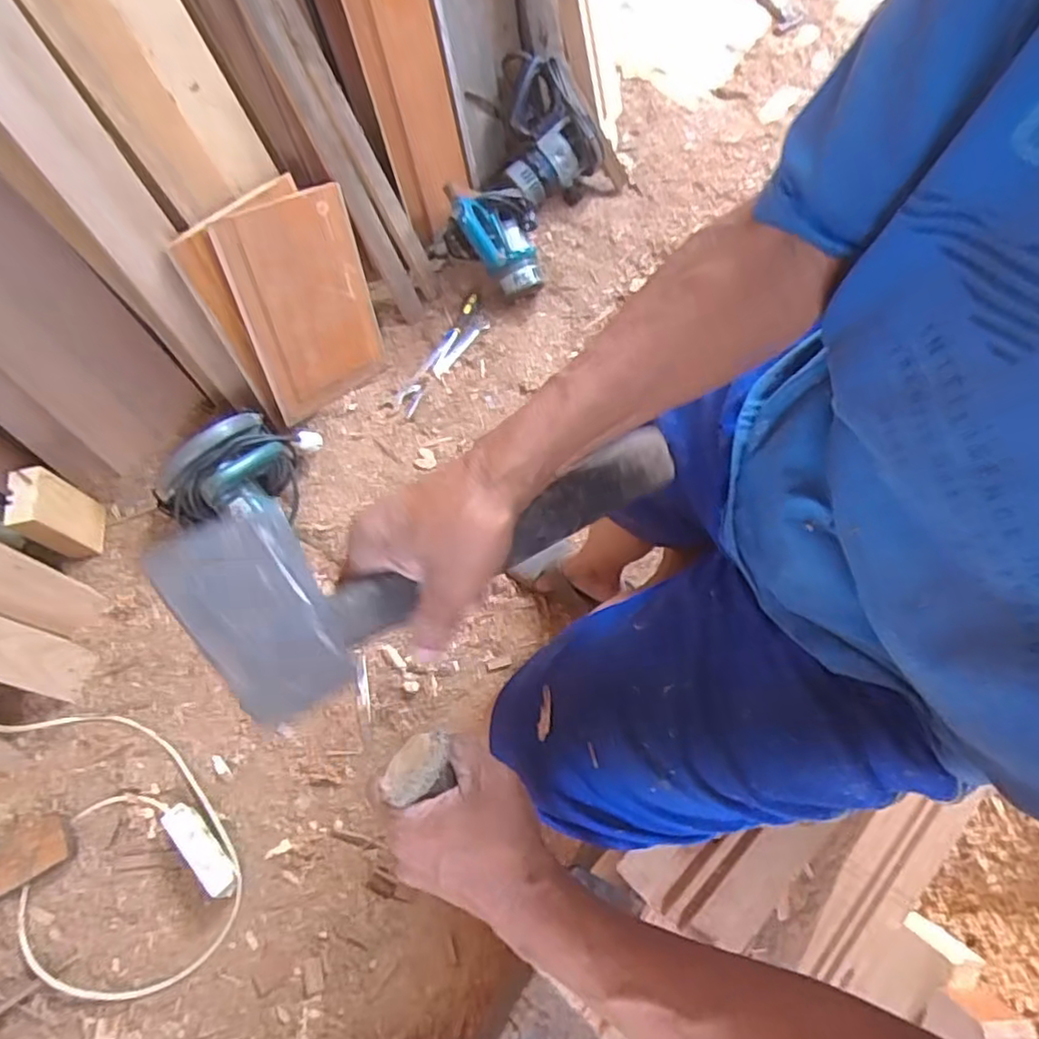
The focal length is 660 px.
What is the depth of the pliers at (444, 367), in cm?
140.6
